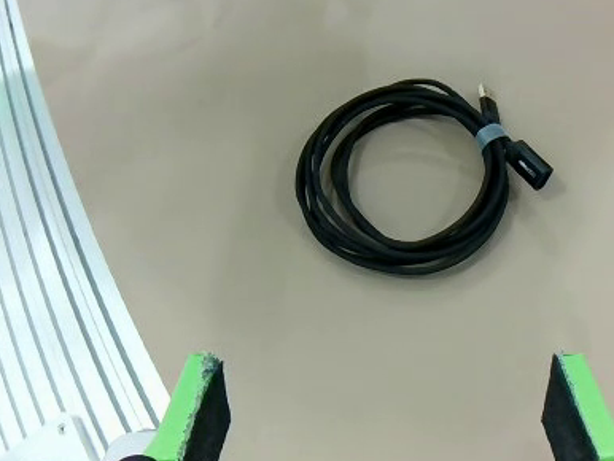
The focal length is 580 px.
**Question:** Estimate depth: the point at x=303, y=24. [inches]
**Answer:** 17.8 inches

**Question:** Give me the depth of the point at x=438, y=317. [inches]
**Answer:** 13.2 inches

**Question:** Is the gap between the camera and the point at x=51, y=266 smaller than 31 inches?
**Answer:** yes

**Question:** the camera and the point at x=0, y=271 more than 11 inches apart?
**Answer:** yes

